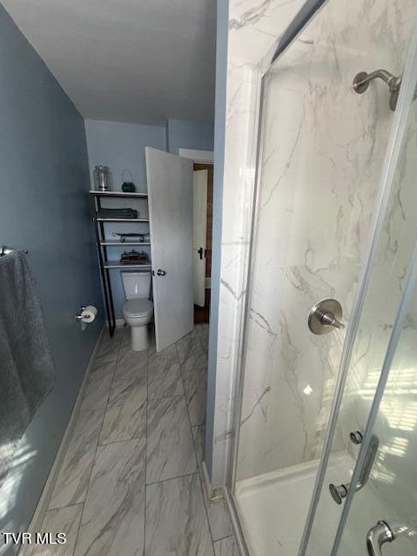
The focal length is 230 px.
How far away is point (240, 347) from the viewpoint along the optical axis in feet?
3.33

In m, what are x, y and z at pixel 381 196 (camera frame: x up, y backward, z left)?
(0.19, -0.55, -0.41)

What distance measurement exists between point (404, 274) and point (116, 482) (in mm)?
1702

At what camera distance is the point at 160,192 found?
215 cm

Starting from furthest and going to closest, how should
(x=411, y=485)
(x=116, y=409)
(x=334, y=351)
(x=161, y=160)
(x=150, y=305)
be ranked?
(x=150, y=305), (x=161, y=160), (x=116, y=409), (x=334, y=351), (x=411, y=485)

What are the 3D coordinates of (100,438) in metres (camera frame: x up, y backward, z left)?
(-1.06, -1.52, 0.71)

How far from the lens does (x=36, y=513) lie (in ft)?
3.55

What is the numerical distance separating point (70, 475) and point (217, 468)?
85 centimetres

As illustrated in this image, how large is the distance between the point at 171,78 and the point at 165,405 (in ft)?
7.87

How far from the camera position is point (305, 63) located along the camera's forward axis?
0.82 meters

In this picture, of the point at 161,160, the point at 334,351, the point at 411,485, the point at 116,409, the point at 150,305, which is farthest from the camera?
the point at 150,305

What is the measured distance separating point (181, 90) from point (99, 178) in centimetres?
118

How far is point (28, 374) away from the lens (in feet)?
2.96

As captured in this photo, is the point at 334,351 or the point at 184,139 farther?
the point at 184,139

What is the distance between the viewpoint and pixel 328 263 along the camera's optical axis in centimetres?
98

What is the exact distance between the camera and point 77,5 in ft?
3.55

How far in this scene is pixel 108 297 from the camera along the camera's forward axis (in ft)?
8.85

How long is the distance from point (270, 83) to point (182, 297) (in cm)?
210

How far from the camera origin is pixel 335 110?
873 mm

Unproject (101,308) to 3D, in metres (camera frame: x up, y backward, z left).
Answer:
(-0.36, -2.71, 1.26)

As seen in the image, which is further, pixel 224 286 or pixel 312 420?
pixel 312 420

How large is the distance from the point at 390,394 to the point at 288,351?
1.39 feet

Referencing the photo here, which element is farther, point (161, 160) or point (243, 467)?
point (161, 160)
